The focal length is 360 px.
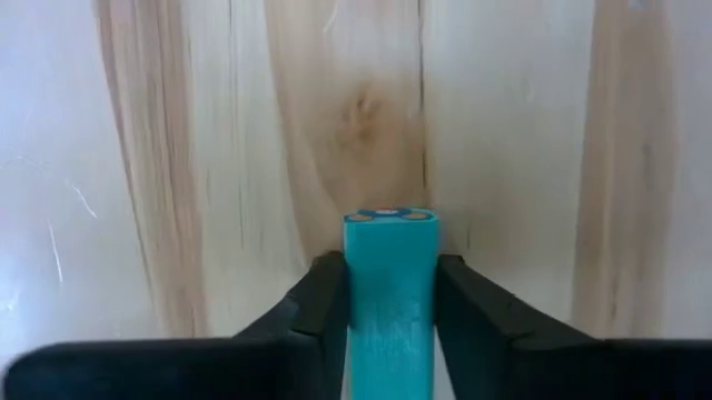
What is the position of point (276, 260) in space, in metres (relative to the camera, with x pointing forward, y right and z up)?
(0.101, -0.023, -0.016)

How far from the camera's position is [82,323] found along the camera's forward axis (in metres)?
0.105

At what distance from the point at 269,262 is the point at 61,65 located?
7.1cm

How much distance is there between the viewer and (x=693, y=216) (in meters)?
0.100

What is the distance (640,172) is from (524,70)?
0.043 meters

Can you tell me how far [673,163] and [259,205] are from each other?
0.367 feet

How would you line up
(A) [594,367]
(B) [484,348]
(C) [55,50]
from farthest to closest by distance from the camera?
1. (C) [55,50]
2. (B) [484,348]
3. (A) [594,367]

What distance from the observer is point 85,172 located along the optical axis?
94mm

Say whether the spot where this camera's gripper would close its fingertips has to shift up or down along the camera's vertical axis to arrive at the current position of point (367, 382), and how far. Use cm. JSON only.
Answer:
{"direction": "down", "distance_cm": 2.7}

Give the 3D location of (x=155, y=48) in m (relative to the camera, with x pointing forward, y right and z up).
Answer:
(0.086, -0.049, 0.038)

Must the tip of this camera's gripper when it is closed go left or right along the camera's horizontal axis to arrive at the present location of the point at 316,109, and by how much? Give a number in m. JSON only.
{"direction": "left", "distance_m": 0.021}

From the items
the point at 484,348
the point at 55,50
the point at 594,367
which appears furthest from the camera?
the point at 55,50

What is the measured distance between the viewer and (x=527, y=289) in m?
0.104

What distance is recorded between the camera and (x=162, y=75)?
0.289 ft

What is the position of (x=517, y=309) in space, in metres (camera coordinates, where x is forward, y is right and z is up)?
(0.069, 0.030, -0.020)

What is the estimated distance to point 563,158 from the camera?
0.095 m

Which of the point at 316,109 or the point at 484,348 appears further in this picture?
the point at 316,109

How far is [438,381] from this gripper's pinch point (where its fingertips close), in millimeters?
38

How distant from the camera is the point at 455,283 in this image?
81mm

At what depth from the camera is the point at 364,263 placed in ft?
0.287

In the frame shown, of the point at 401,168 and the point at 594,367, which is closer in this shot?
the point at 594,367

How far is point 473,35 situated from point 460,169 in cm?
3.3

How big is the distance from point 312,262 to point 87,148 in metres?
0.065

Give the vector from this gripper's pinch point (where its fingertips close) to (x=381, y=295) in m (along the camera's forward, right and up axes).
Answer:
(-0.021, -0.005, -0.004)

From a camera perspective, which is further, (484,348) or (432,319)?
(432,319)

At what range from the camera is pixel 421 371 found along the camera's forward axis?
0.302 ft
